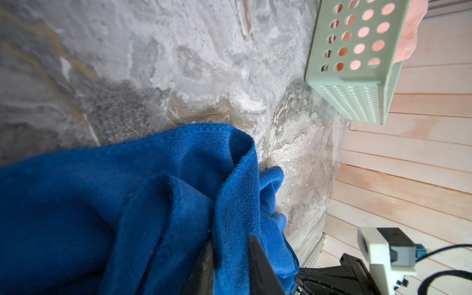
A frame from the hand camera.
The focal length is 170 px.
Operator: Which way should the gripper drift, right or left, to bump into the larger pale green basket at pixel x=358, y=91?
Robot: right
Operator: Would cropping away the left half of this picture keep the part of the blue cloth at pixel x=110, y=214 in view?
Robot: no
